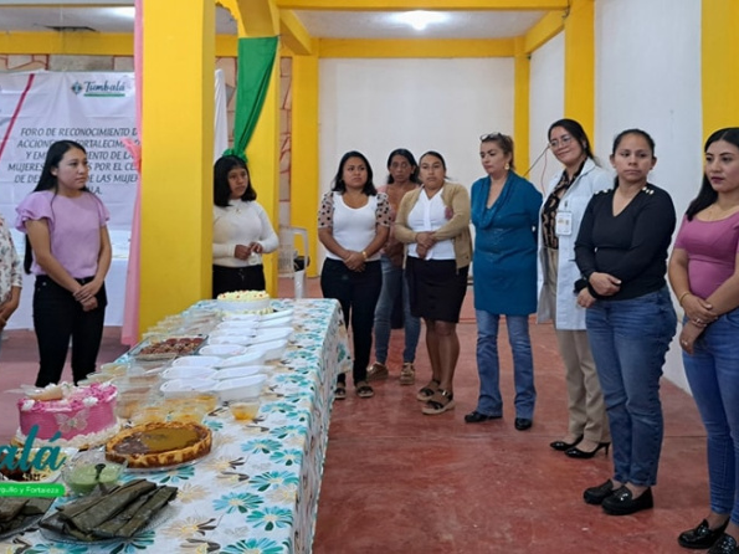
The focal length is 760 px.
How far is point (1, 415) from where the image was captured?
12.4 feet

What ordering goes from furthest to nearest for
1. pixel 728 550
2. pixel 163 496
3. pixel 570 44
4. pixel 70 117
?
pixel 570 44 → pixel 70 117 → pixel 728 550 → pixel 163 496

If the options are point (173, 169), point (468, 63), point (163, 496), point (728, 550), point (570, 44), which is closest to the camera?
point (163, 496)

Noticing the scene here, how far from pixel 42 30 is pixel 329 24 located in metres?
3.47

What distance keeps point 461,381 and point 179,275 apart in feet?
6.36

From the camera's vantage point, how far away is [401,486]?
116 inches

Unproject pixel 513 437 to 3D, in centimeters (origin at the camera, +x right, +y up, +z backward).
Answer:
(66, -74, -352)

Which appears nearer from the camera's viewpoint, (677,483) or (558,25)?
(677,483)

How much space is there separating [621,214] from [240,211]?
1.85 meters

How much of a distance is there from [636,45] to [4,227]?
4297 millimetres

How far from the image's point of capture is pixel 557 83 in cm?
765

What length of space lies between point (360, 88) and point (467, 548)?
757 centimetres

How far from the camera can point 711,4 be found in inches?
134

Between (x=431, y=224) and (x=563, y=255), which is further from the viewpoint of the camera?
(x=431, y=224)

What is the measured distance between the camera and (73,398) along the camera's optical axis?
1.50m

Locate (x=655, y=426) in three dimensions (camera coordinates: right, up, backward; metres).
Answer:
(0.96, -0.50, -2.57)

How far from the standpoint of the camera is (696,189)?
4.12 m

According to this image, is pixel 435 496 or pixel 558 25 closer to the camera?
pixel 435 496

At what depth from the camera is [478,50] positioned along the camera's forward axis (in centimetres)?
921

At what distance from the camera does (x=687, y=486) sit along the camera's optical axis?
115 inches

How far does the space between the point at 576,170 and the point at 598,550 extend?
151cm

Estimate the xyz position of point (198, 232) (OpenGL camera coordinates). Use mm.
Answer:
(-772, 198, -3388)

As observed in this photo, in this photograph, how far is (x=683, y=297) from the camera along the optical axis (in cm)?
232
